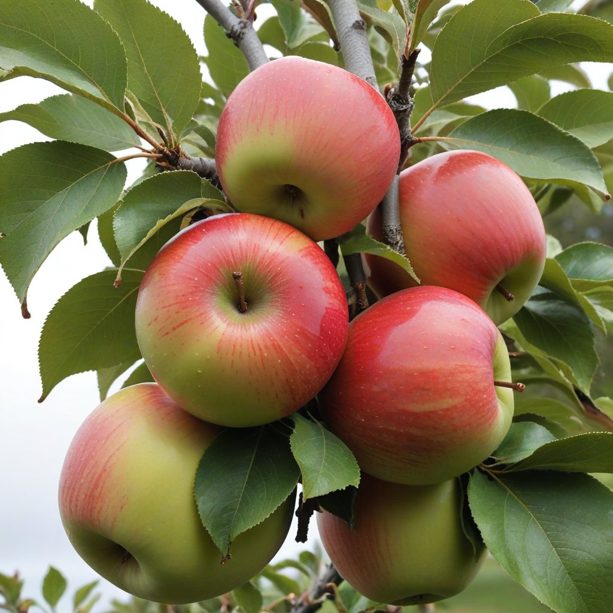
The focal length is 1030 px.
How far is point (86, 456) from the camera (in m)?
0.368
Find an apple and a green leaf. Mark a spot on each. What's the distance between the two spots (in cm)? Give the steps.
Apple: pixel (152, 503), depth ≈ 35.4 cm
Green leaf: pixel (530, 148), depth ≈ 41.8 cm
Gap across the image ≈ 19.5 cm
Depth gap = 41.8 - 35.4 = 6.4 cm
Distance = √(gap across the image² + depth gap²) = √(19.5² + 6.4²) = 20.5 cm
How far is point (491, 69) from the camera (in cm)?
39.7
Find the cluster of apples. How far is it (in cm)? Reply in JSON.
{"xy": [306, 348], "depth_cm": 33.8}
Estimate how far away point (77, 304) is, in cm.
39.2
